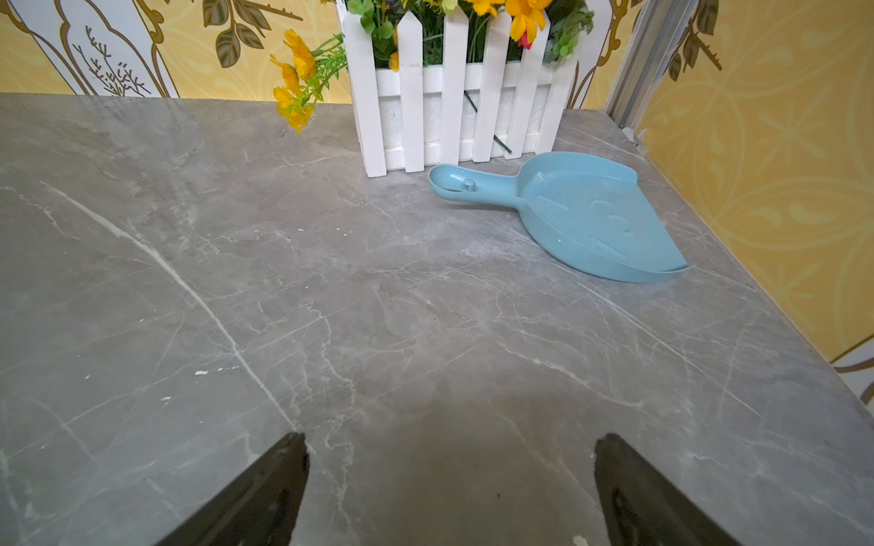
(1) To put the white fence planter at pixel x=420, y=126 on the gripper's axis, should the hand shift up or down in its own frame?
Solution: Up.
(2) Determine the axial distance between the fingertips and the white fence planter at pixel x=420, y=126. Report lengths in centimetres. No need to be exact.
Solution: 24 centimetres.
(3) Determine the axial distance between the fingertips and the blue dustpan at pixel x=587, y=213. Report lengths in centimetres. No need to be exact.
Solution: 21 centimetres.
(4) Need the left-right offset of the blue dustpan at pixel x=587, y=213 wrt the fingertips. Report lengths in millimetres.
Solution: Right by 123 millimetres.
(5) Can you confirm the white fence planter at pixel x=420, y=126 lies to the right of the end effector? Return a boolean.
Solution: False
